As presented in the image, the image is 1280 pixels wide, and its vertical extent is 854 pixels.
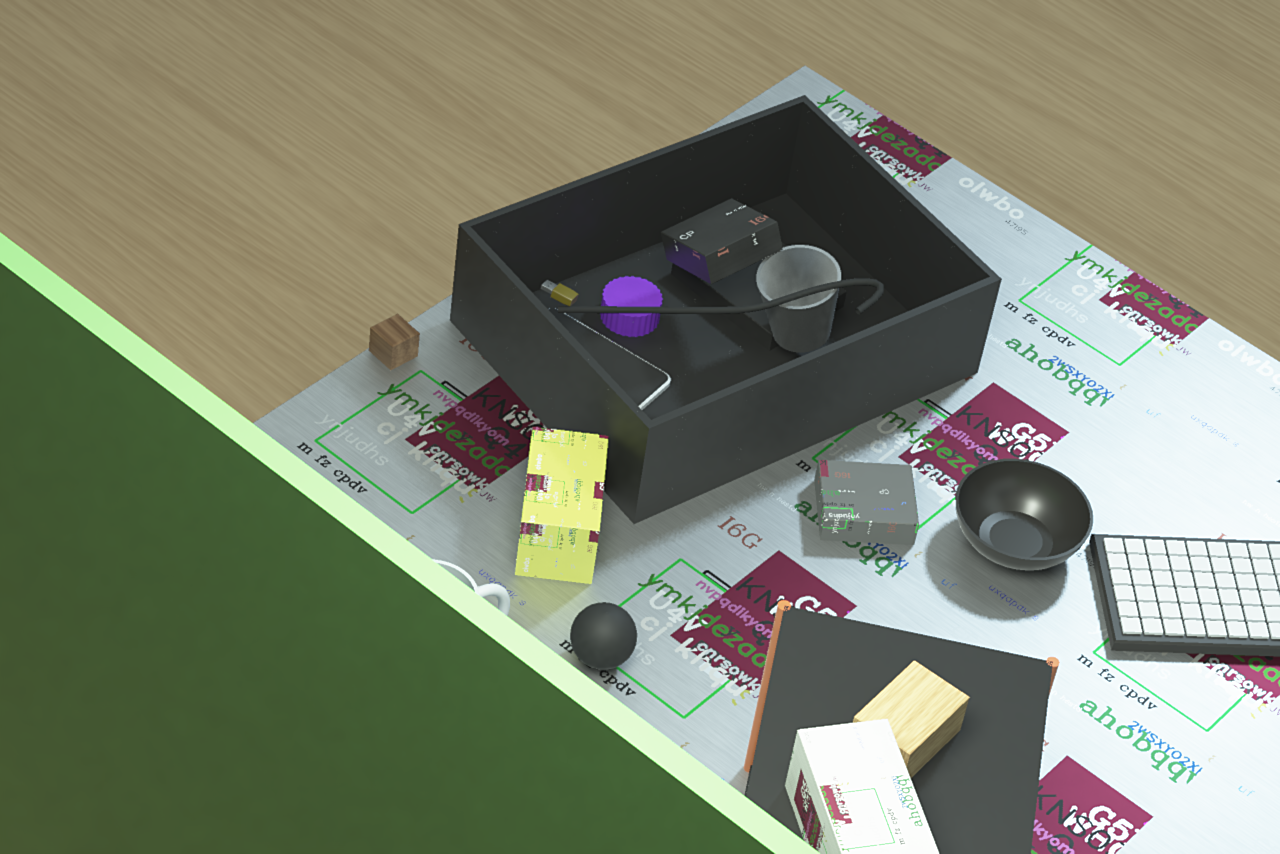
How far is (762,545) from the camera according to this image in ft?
9.21

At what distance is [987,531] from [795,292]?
0.28m

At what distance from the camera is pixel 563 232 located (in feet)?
9.76

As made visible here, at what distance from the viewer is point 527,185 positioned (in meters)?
4.52

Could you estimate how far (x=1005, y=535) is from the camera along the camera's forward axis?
9.332 ft

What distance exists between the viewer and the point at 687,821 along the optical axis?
199.4 cm

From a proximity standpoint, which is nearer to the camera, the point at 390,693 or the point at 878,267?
the point at 390,693

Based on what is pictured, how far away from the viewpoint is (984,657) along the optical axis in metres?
2.47

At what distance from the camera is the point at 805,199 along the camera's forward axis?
312.4 cm

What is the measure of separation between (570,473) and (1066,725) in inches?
18.73

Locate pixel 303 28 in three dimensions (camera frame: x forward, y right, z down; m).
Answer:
(4.720, -0.500, -0.592)

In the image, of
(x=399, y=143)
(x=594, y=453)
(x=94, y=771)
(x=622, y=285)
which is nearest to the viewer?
(x=94, y=771)

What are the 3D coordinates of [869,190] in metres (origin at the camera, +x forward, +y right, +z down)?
(3.028, 0.219, -0.225)

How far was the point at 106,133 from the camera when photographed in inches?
177.24

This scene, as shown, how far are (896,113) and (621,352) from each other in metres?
1.87

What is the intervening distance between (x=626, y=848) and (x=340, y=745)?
283 mm

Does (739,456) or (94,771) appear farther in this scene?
(739,456)
